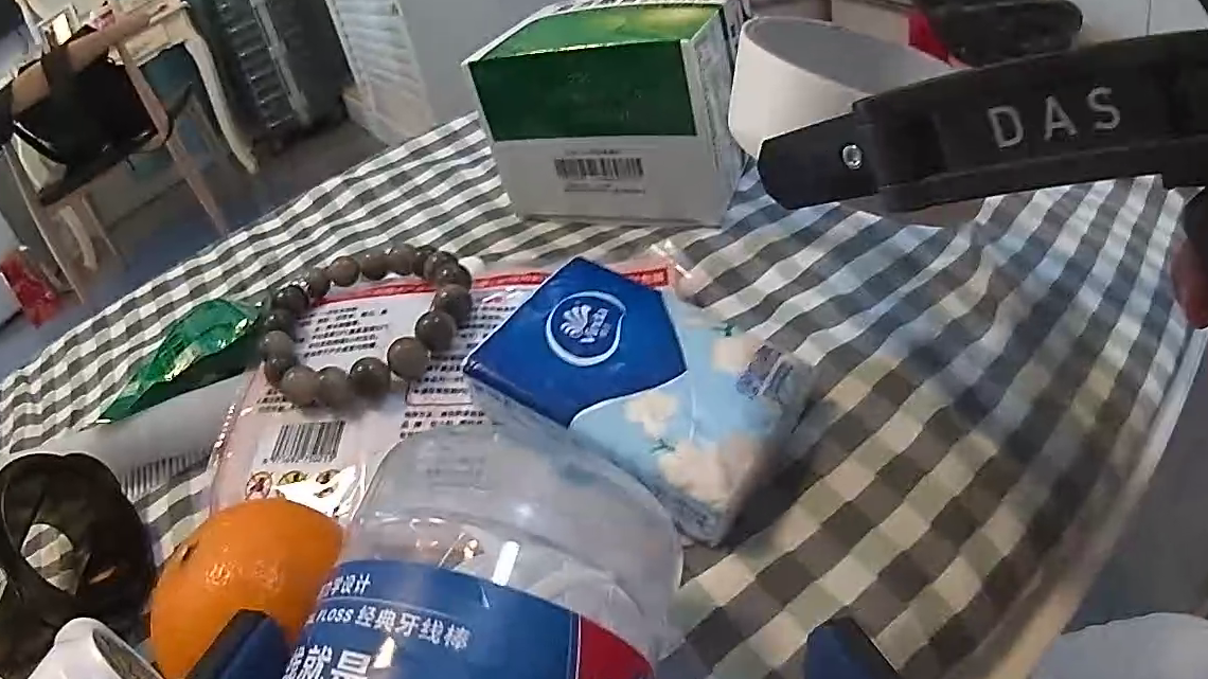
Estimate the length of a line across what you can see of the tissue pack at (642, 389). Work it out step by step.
Real size: about 7.3 cm
Endpoints: (514, 314), (770, 464)
Size in the image = sqrt((770 - 514)^2 + (464 - 314)^2) = 297 px
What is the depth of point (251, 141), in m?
2.063
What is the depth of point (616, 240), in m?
0.240
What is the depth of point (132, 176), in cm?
210.1
